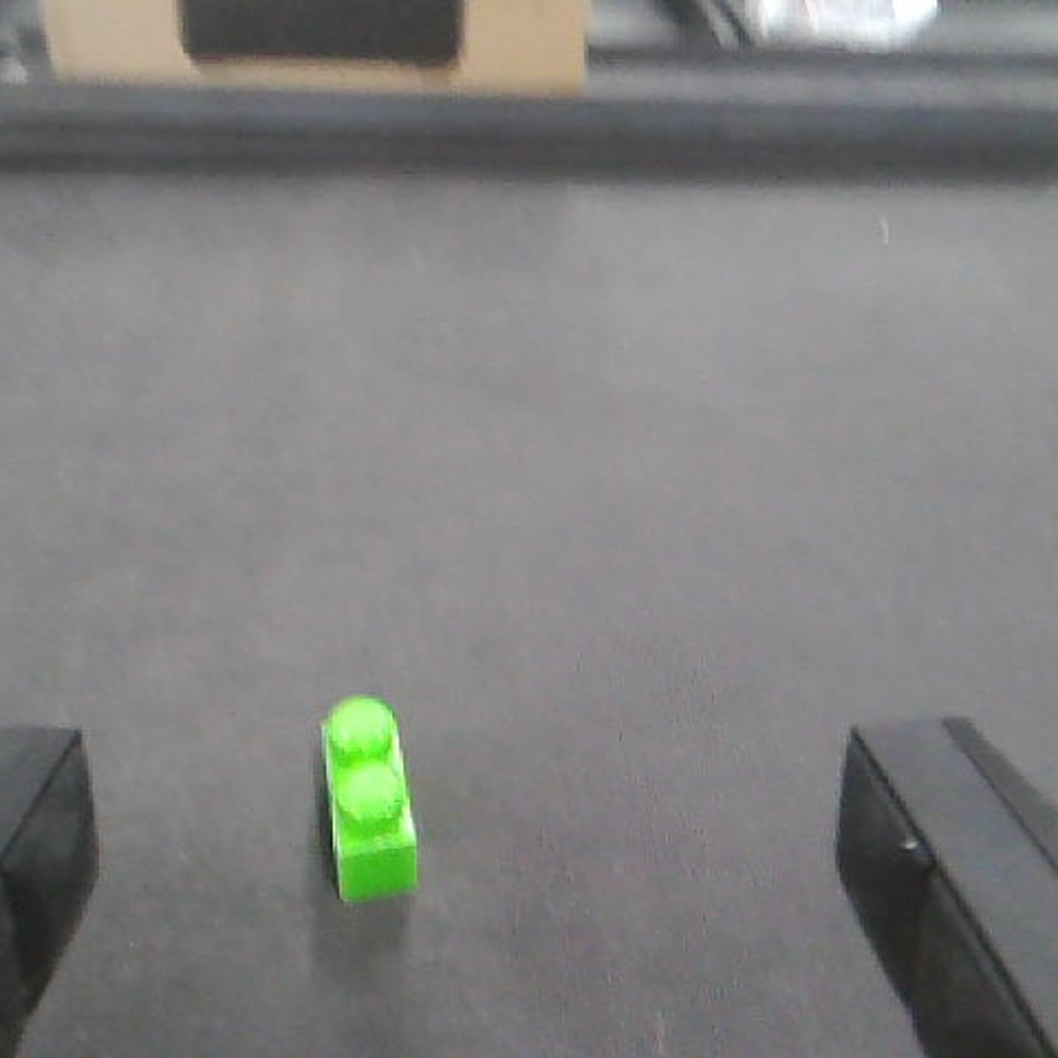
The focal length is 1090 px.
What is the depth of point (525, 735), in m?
0.51
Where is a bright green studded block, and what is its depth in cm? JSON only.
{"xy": [366, 787], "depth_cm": 42.1}
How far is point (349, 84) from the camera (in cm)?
100.0
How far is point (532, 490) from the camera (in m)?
0.66
